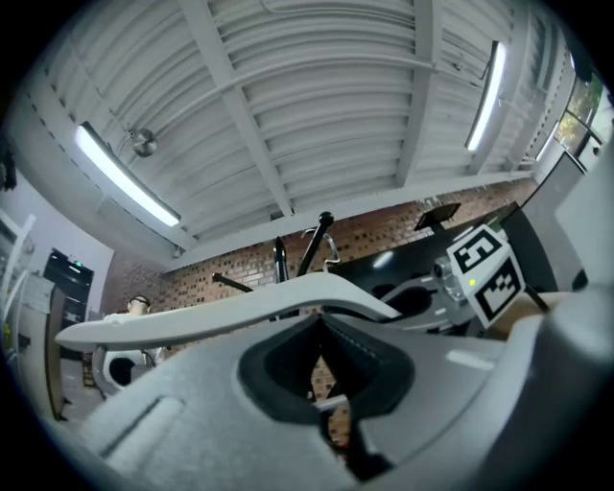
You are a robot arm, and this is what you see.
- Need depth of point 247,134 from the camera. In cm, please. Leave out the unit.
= 84.0
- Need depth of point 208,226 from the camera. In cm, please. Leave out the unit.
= 168.6
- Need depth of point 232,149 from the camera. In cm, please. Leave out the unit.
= 101.6
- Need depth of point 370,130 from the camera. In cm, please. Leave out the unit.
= 107.6
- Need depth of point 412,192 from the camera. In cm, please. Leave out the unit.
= 148.8
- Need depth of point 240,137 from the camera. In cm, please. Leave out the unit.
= 95.6
